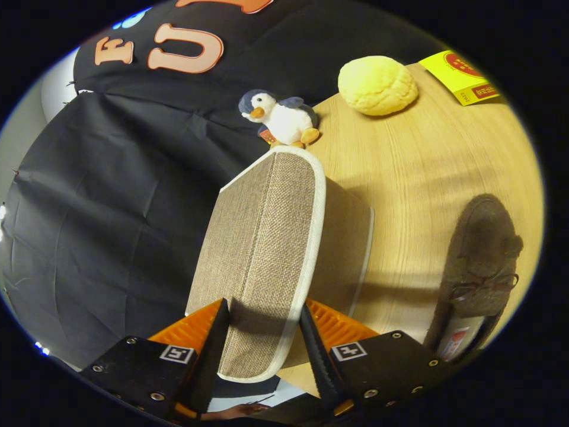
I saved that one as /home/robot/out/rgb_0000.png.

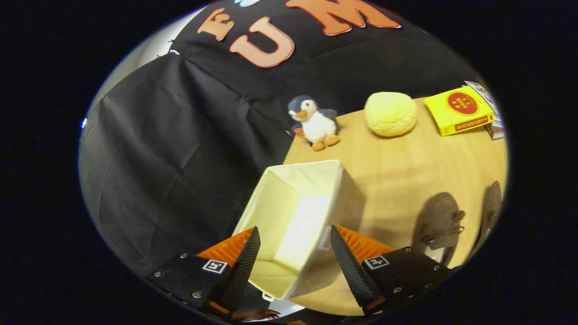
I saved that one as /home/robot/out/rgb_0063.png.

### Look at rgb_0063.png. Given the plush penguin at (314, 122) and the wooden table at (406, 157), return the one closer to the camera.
wooden table

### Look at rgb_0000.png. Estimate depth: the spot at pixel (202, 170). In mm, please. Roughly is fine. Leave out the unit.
877

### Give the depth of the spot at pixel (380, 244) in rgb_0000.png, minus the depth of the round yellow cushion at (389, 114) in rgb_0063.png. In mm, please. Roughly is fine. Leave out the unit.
-47

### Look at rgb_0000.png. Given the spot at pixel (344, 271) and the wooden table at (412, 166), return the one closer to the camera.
spot at pixel (344, 271)

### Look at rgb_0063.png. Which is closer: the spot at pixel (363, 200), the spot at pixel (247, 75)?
spot at pixel (363, 200)

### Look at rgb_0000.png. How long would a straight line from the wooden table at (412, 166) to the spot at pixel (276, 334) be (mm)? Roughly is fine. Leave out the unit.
303

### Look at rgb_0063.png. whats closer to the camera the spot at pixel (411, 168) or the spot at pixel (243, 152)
spot at pixel (411, 168)

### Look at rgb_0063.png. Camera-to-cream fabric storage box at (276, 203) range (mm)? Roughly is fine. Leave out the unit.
373

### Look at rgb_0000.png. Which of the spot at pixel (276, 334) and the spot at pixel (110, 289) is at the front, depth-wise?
spot at pixel (276, 334)

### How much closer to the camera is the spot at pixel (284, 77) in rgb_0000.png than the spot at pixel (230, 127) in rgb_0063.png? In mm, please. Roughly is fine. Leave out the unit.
327

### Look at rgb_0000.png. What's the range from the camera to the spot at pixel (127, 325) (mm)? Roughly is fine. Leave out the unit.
483

